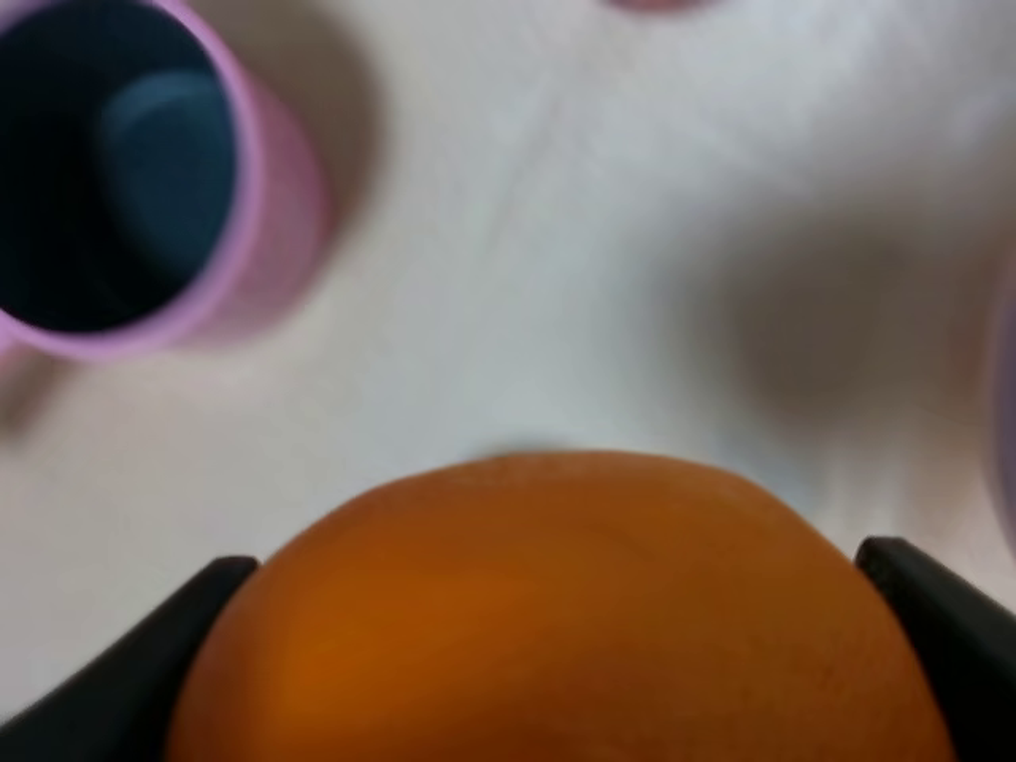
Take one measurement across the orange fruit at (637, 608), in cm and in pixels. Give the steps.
True span ≈ 6.1 cm
Edge pixels: (227, 608), (886, 608)
Span in pixels = 886 - 227 = 659 px
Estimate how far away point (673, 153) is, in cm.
25.7
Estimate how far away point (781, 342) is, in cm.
25.5
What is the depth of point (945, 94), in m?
0.249
